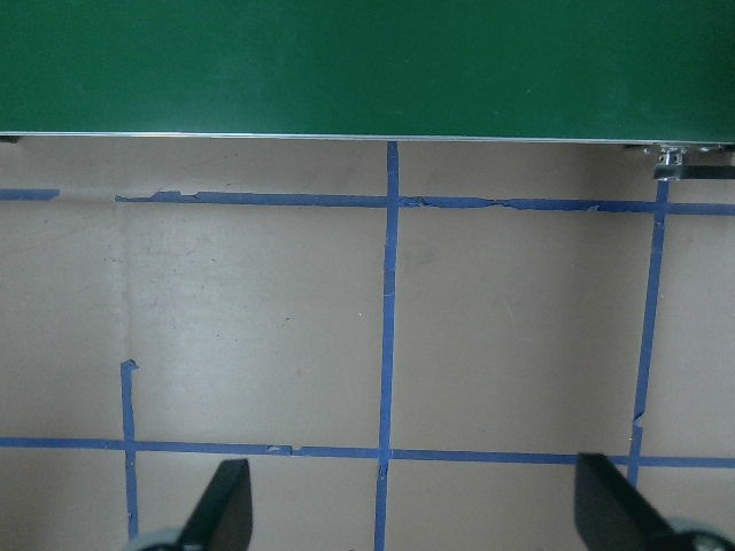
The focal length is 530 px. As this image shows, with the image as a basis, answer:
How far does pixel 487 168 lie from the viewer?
0.472m

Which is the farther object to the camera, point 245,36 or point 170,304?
point 170,304

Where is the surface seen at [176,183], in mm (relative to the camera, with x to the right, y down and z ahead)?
(-176, -83, 478)

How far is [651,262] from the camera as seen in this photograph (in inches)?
18.94

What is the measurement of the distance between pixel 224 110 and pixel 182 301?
190 mm

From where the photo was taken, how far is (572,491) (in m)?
0.514

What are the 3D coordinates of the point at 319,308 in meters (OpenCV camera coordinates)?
(-0.049, 0.031, 0.493)

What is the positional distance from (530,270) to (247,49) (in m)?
0.300

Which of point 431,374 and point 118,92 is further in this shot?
point 431,374

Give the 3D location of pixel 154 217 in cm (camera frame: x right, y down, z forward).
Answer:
(-19.8, -5.2, 48.3)

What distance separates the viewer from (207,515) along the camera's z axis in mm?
116

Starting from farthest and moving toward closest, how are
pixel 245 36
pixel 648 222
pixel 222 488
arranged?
pixel 648 222, pixel 245 36, pixel 222 488

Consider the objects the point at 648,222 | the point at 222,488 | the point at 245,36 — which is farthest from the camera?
the point at 648,222

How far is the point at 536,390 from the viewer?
50.0cm

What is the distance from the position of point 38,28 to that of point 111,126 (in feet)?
0.287

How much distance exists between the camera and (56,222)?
485 millimetres

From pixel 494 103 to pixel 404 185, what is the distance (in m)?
0.113

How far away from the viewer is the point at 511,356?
0.496 metres

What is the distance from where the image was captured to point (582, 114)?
1.285 feet

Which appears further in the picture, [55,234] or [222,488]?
[55,234]

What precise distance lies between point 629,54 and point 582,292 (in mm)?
203

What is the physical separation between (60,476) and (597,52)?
2.003ft

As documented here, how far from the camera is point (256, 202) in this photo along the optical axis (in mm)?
480
